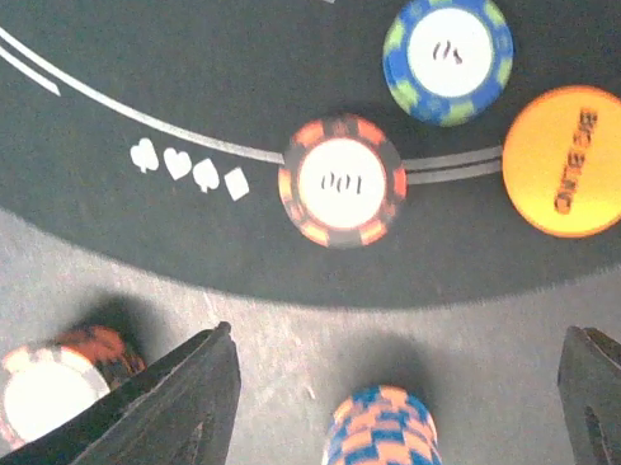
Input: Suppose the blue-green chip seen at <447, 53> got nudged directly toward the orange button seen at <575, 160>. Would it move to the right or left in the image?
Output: right
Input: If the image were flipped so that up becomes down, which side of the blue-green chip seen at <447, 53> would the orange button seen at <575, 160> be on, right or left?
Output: right
